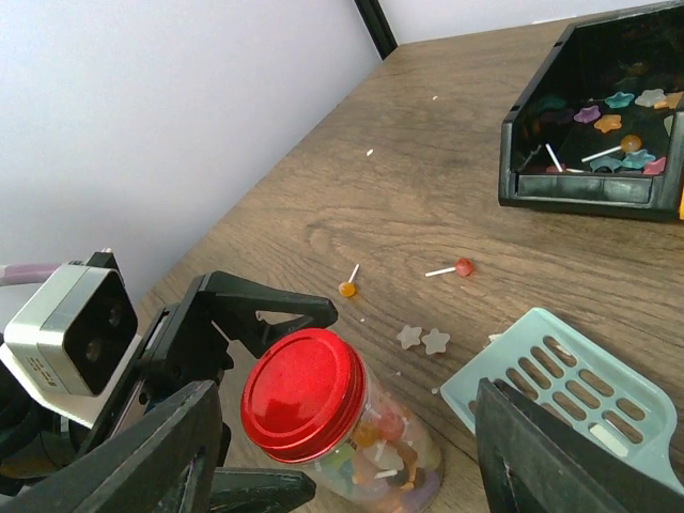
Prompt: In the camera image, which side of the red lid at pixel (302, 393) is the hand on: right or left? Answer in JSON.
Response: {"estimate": "right"}

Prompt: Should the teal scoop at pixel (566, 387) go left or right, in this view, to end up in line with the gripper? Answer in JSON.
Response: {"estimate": "left"}

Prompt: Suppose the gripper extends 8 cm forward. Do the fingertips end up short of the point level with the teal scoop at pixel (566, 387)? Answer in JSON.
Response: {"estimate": true}

